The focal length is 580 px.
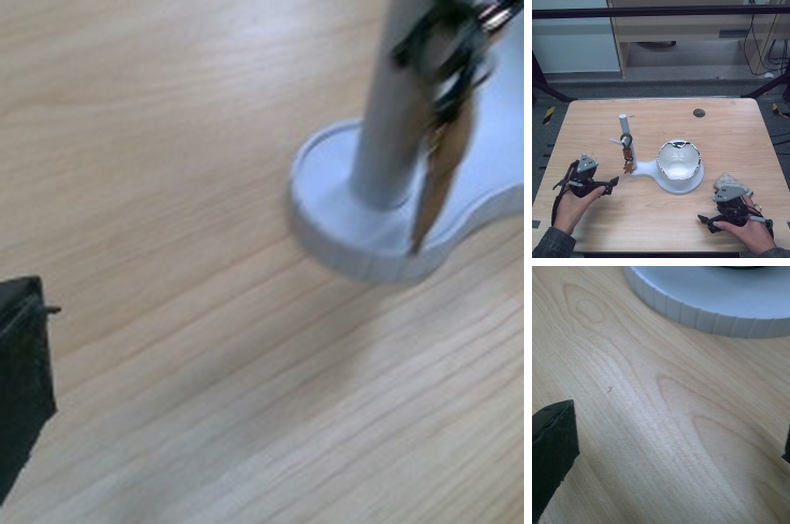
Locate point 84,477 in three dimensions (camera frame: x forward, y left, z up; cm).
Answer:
(14.4, 4.5, -5.5)

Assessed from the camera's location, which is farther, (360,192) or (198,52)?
(198,52)

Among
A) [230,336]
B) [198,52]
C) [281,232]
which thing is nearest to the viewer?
[230,336]

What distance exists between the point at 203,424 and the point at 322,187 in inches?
3.23

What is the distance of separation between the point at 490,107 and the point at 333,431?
0.430ft

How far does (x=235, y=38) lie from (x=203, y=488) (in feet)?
0.603

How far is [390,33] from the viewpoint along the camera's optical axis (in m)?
0.142

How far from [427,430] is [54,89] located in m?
0.182

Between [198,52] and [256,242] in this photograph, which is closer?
[256,242]

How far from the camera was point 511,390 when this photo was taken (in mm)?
165

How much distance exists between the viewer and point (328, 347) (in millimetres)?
169

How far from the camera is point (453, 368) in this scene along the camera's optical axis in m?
0.168

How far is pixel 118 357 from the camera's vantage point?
0.163 metres

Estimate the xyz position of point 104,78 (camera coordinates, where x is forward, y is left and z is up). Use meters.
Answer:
(0.229, 0.063, 0.073)

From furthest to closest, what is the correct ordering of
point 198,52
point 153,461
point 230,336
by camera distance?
point 198,52
point 230,336
point 153,461

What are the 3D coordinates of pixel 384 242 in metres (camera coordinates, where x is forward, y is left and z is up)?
(0.173, -0.036, 0.005)

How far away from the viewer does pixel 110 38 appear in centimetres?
24.3

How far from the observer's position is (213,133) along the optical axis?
21.4 cm

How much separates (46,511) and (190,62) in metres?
0.175

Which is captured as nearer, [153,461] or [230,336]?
[153,461]

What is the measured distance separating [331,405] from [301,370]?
0.013 meters

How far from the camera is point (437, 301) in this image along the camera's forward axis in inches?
7.08

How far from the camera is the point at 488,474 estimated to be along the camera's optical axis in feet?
0.497
